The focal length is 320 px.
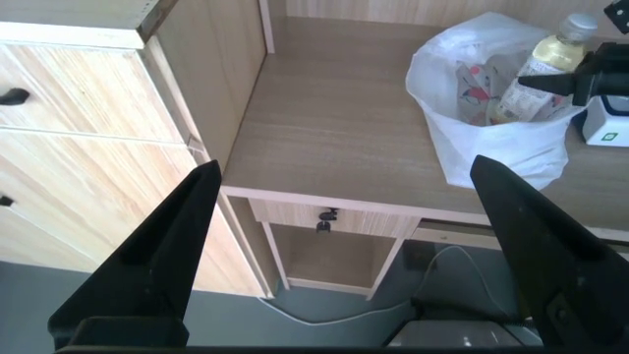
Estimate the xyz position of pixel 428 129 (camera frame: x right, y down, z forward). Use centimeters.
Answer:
(19.3, -9.4, 55.5)

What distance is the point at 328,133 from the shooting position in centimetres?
55.0

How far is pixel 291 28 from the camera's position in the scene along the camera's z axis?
2.367 ft

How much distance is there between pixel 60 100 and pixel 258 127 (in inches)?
10.71

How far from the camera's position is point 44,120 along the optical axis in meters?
0.391

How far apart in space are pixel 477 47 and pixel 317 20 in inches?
13.58

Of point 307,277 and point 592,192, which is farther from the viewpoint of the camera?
point 307,277

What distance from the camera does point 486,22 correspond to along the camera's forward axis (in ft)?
1.890

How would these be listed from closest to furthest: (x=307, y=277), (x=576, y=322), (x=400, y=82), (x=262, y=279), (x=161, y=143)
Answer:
(x=576, y=322)
(x=161, y=143)
(x=400, y=82)
(x=262, y=279)
(x=307, y=277)

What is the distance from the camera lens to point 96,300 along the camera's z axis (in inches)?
2.85

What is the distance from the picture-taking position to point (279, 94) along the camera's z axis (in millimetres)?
601

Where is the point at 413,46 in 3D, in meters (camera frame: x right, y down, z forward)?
(0.208, -0.290, 0.684)

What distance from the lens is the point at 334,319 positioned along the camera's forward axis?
3.460 feet

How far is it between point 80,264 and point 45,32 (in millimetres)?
901

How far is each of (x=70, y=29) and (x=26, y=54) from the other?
0.072 meters

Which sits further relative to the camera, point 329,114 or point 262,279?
point 262,279

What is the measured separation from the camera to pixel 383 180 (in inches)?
19.56

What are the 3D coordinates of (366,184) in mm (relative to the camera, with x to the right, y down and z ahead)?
(78, -1, 494)

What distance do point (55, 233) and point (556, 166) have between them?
3.188 ft

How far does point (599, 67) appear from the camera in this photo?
35.2 cm

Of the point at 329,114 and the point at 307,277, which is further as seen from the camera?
the point at 307,277

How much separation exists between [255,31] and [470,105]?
0.404 m

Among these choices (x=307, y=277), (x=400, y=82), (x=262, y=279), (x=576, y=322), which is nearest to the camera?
(x=576, y=322)
